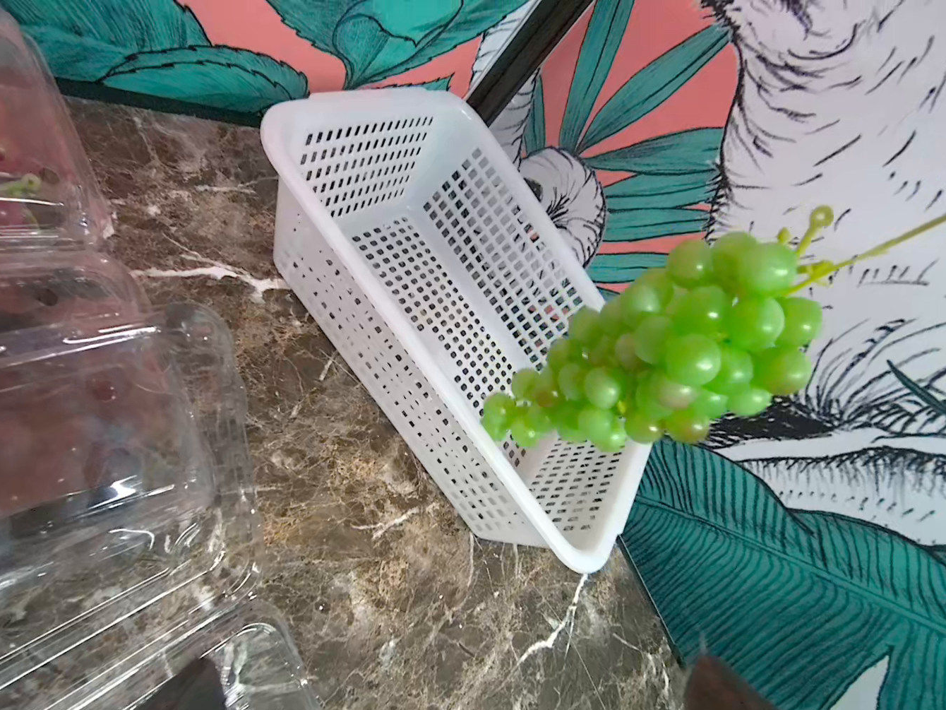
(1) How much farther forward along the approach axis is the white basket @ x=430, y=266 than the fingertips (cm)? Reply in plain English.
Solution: That'd be 42.9 centimetres.
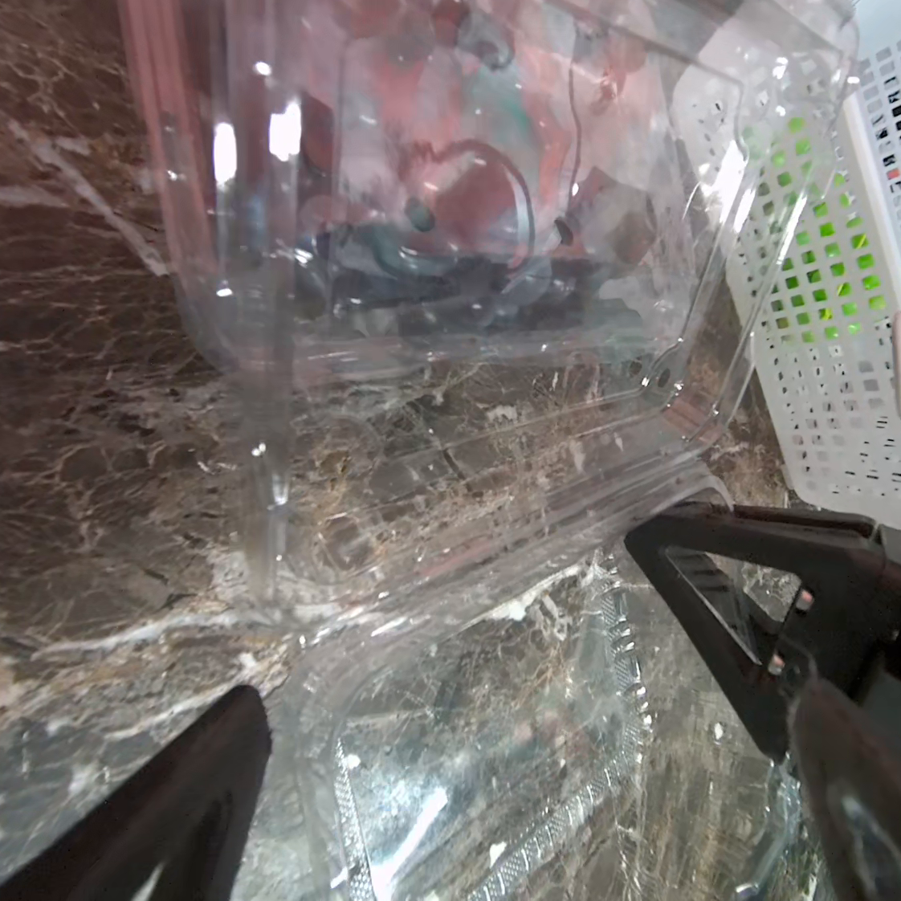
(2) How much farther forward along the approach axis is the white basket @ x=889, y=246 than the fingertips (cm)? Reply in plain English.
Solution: That'd be 19.7 centimetres.
